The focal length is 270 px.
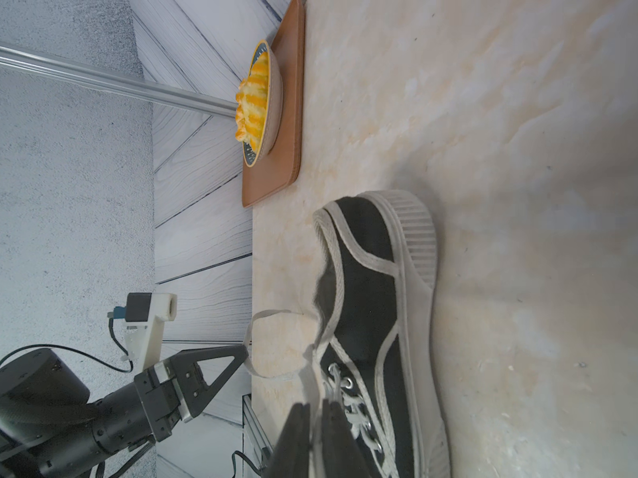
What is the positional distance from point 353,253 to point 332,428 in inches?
4.15

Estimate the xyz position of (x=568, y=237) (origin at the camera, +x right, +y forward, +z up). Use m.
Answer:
(0.116, 0.126, 0.001)

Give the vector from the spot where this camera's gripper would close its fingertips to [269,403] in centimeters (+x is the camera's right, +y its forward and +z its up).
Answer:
(-9.7, 42.0, -24.8)

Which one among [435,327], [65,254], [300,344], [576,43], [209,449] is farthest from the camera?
[209,449]

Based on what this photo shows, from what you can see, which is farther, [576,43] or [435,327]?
[435,327]

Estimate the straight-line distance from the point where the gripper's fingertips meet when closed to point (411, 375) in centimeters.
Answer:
9.7

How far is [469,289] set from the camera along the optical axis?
168mm

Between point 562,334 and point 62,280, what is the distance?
0.810 metres

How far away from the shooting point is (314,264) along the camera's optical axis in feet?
1.179

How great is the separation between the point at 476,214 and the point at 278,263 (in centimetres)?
37.0

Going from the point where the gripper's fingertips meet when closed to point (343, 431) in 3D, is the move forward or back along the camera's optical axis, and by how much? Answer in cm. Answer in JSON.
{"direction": "back", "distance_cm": 2.2}

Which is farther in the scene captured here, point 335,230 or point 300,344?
point 300,344

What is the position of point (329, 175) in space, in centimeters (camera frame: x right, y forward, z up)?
(1.2, 33.1, 7.1)

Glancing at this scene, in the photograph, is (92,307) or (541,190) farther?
(92,307)

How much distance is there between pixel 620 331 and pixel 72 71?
0.847m

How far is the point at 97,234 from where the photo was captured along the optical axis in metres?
0.605

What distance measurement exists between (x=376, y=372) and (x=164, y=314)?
0.806 feet

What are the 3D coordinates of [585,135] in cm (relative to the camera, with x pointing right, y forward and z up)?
(11.9, 12.4, 4.3)

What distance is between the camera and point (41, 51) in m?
0.549

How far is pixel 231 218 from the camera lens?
69.8 centimetres

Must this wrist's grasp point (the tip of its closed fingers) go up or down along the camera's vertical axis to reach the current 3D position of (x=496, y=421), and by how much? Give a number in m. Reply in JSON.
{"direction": "down", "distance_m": 0.042}

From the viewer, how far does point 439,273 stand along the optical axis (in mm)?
187

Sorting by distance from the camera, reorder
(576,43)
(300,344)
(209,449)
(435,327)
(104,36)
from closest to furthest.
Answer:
(576,43) → (435,327) → (300,344) → (104,36) → (209,449)

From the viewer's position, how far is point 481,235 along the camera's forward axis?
16.2cm

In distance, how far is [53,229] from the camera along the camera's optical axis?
1.870 feet

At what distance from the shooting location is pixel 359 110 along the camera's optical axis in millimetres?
280

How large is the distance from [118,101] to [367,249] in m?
0.749
